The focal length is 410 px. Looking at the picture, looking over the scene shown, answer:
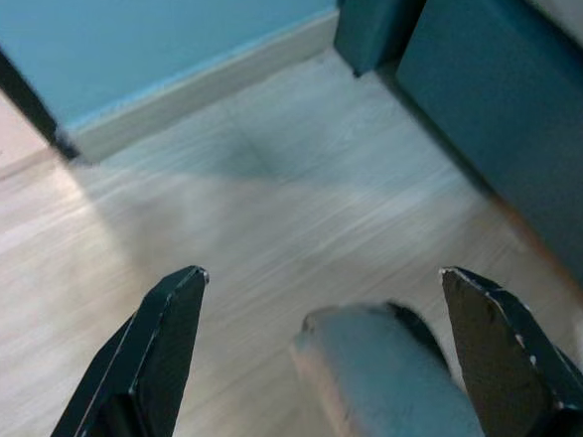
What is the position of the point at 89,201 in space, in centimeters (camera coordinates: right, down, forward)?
(-26.7, -2.3, 54.1)

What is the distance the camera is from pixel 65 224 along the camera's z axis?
1.723 feet

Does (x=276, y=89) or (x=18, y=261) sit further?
(x=276, y=89)

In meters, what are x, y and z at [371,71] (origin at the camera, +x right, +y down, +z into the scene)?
(0.133, -0.244, 0.672)

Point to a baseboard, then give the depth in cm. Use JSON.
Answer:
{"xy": [202, 84], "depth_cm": 58.6}

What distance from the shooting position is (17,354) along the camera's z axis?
1.518 ft

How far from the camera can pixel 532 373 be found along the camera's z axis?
0.230 ft

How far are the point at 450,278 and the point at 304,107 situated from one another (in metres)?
0.565

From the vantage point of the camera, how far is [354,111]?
2.110 ft

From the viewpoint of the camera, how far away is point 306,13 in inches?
23.68

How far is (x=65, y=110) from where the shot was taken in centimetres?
50.3

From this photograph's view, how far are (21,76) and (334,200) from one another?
39.8 centimetres

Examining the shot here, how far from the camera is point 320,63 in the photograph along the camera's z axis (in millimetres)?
682

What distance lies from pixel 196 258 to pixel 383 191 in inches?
10.98

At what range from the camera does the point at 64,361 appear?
0.464 metres

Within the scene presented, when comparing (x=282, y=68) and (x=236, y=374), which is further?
(x=282, y=68)

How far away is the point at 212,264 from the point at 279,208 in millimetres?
120
